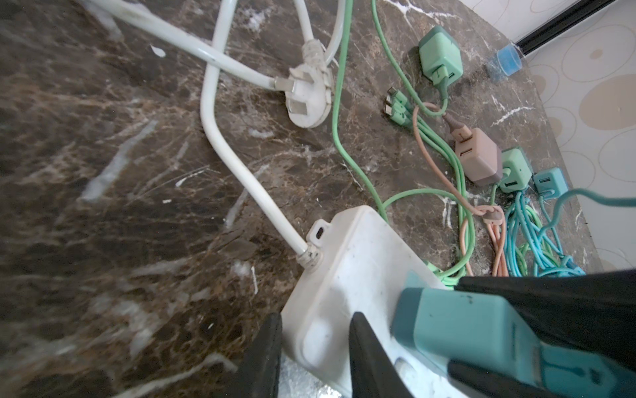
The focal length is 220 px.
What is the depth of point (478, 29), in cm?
39.8
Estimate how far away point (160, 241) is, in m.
0.096
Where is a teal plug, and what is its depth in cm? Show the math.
Pixel: (440, 54)
Opposite edges: (434, 26), (444, 76)
Apparent size = √((444 − 434)² + (76 − 26)²) = 51 px
Actual size ≈ 5.6 cm
Depth = focal length × actual size / apparent size = 220 × 5.6 / 51 = 24.2 cm
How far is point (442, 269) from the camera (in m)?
0.190
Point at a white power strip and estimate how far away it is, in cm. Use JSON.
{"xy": [363, 270], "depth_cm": 10.8}
